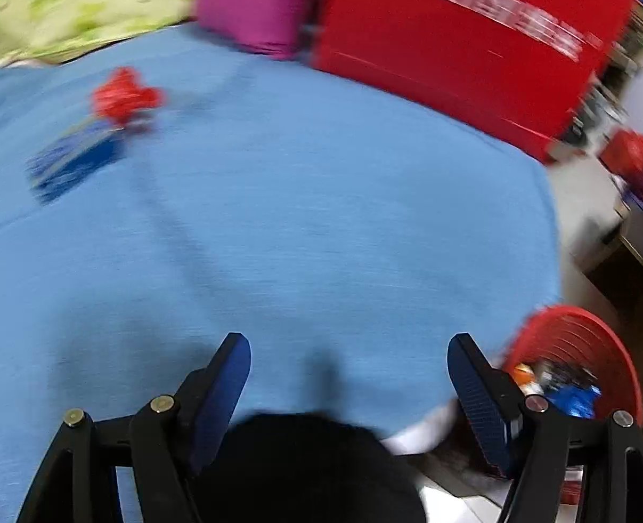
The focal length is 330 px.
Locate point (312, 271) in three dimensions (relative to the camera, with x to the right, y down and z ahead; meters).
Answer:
(-0.006, 0.007, 0.220)

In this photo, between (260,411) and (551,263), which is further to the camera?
(551,263)

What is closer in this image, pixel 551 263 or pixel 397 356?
pixel 397 356

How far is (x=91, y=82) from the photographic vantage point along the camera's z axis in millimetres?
359

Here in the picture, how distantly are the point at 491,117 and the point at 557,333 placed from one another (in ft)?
0.961

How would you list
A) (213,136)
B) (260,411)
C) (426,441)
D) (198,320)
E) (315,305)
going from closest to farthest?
(260,411), (198,320), (315,305), (426,441), (213,136)

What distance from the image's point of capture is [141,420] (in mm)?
67

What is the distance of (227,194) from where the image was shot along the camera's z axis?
24.6 cm

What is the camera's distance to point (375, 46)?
0.330 m

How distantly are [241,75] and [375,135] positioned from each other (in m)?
0.195

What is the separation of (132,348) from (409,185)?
0.256m

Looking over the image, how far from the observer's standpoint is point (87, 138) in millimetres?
219

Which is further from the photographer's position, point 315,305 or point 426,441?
point 426,441

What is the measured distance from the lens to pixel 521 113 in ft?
1.048

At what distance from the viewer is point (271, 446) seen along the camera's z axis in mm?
144

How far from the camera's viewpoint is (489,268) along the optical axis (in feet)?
0.836

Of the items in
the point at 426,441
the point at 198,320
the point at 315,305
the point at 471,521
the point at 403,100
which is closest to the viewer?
the point at 198,320

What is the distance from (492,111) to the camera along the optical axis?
0.335m

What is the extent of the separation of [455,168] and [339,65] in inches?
8.31

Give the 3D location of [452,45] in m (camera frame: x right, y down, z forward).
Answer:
(0.141, -0.240, 0.284)

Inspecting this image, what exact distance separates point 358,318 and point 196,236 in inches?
4.92

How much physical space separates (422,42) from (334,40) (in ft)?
0.375

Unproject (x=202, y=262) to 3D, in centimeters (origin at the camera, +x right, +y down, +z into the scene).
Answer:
(-8.0, 0.1, 20.9)
